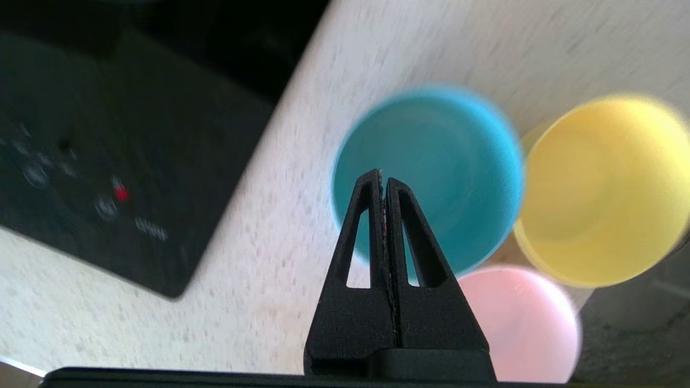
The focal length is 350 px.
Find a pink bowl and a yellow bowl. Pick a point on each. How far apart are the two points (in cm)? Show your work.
Pink bowl: pixel (523, 309), depth ≈ 25.6 cm
Yellow bowl: pixel (600, 225), depth ≈ 25.2 cm
Gap in the image plane ≈ 8.3 cm
Depth gap = 25.6 - 25.2 = 0.4 cm
Total distance = √(gap in the image plane² + depth gap²) = √(8.3² + 0.4²) = 8.3 cm
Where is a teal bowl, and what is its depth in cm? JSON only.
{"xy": [434, 136], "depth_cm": 22.9}
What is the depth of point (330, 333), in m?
0.073
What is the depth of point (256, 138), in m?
0.229
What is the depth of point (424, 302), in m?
0.079
